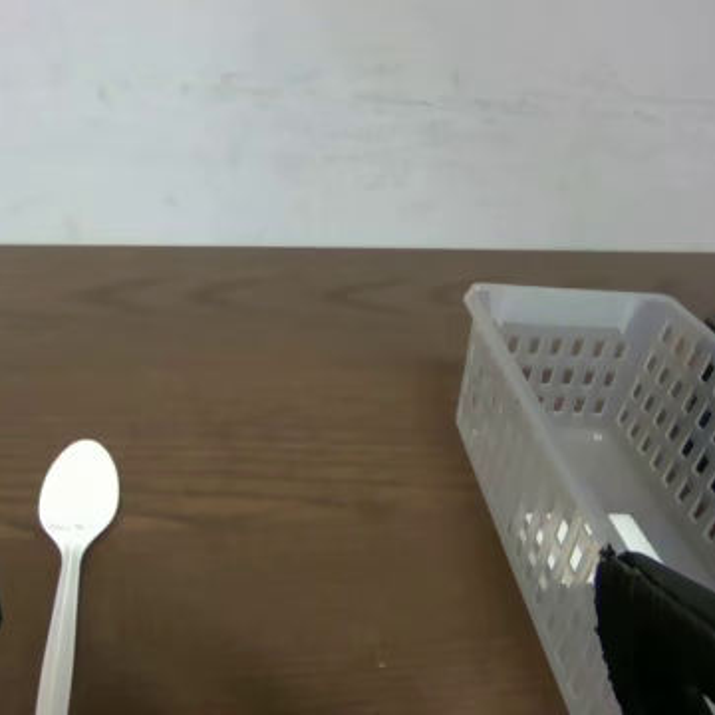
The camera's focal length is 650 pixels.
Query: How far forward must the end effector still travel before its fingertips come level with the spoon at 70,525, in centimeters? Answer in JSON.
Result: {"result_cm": 16.8}
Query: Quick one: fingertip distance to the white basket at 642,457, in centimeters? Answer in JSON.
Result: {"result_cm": 35.7}
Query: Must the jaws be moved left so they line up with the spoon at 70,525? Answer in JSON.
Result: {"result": true}
